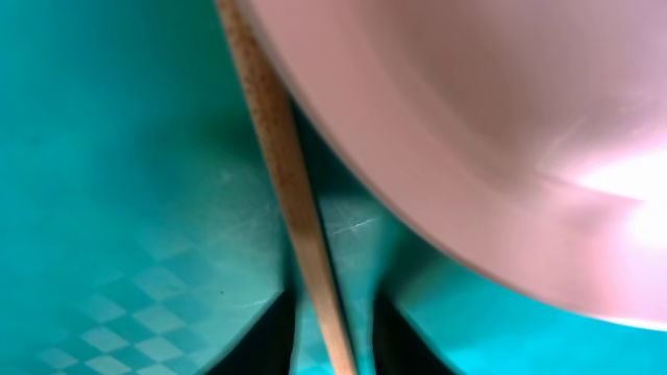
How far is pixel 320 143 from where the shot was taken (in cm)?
6.6

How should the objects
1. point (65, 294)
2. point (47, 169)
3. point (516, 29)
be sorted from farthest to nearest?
point (65, 294) > point (47, 169) > point (516, 29)

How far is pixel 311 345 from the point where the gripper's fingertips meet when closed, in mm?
22

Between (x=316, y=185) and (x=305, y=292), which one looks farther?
(x=305, y=292)

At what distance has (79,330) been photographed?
0.11 m

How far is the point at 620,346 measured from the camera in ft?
0.34

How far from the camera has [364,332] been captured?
102mm

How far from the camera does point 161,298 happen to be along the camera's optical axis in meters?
0.10

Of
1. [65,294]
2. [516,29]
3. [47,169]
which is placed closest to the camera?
[516,29]

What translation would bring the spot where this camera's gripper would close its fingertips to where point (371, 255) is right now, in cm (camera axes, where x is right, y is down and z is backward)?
(1.0, -1.7, 1.1)

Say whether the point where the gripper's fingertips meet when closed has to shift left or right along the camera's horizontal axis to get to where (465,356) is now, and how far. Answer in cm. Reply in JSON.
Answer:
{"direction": "right", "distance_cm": 4.3}

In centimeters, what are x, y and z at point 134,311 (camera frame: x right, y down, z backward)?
(-6.0, 3.7, -10.1)

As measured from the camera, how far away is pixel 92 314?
103 mm

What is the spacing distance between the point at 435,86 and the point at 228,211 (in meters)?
0.05

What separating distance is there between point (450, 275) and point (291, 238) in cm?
4.3

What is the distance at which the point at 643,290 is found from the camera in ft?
0.21

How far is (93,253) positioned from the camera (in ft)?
0.29

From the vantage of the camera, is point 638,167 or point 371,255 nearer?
point 638,167

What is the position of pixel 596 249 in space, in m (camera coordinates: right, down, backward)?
(0.050, 0.012, -0.064)

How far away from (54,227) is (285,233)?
0.190 ft

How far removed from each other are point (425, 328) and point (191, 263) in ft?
0.23

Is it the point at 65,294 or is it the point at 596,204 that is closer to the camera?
the point at 596,204

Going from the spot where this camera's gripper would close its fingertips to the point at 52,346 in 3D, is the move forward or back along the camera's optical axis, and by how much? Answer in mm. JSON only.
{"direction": "forward", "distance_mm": 18}

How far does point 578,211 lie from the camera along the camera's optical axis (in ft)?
0.22

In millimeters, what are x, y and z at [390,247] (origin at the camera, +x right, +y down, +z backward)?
(14, 14, -82)

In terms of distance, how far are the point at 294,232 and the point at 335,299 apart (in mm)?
26
